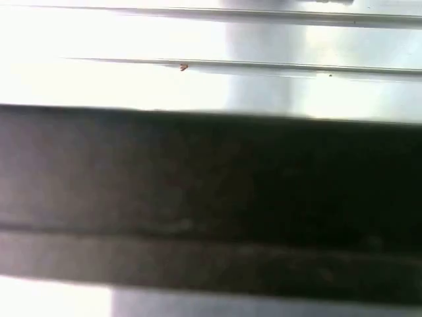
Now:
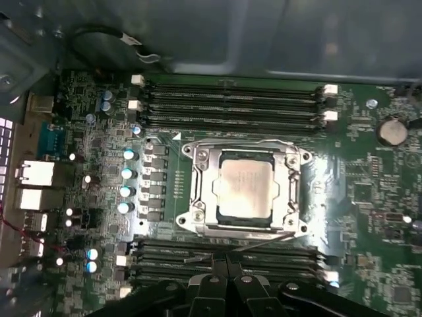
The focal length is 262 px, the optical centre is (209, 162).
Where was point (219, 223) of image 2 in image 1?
out of view
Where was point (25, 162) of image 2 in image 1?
out of view
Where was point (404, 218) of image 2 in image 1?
out of view
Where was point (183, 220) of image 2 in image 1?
out of view
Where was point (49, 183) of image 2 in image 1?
out of view
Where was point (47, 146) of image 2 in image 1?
out of view
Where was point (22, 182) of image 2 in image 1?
out of view
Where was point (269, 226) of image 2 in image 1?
out of view
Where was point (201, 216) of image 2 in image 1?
out of view
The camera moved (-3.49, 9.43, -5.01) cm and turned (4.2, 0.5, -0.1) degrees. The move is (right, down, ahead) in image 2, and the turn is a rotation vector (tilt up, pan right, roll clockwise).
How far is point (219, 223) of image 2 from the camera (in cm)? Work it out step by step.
Same point in image 1: out of view, so can't triangulate
Depth by eye ≈ 20.1 cm
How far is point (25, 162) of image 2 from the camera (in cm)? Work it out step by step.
Same point in image 1: out of view, so can't triangulate
Depth by eye ≈ 18.3 cm
